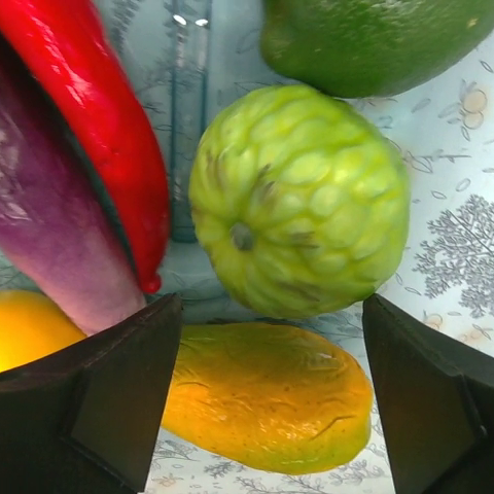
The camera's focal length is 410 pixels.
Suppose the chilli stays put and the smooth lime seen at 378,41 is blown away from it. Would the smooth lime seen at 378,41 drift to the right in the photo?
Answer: yes
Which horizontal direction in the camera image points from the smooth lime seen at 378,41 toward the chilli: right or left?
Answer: left
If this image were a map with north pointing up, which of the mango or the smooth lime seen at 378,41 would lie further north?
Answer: the smooth lime
